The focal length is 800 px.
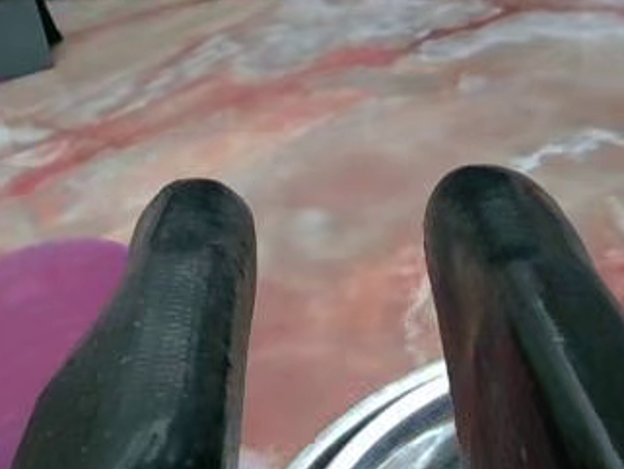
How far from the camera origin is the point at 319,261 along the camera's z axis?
1.141 ft

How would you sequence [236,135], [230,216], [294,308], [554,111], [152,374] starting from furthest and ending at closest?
[236,135], [554,111], [294,308], [230,216], [152,374]

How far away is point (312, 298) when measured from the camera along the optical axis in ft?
1.076

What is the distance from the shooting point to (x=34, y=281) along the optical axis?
0.231 meters

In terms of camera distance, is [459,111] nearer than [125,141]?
Yes

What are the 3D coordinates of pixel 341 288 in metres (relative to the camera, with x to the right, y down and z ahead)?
(0.011, 0.022, 0.330)

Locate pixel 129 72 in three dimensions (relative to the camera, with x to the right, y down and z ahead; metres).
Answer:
(-0.142, -0.125, 0.592)

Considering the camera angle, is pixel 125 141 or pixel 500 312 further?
pixel 125 141

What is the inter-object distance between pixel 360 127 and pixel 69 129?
21.2cm

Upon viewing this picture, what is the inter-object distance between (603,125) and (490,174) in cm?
31.4

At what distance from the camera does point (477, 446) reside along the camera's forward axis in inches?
3.54

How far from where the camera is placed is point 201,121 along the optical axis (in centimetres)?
49.3

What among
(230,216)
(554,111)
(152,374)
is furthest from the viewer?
(554,111)

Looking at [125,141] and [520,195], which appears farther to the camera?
[125,141]

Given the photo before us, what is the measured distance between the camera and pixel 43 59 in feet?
2.105

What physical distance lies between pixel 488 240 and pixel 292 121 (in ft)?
1.259

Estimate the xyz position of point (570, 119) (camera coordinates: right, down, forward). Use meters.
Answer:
(0.132, -0.060, 0.401)

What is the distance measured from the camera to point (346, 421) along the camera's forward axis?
0.746ft

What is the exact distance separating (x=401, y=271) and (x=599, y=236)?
0.082m

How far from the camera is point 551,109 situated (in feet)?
1.362

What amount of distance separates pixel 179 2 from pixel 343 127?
0.356 meters

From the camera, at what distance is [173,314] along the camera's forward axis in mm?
72

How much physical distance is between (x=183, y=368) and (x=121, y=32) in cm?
67.3
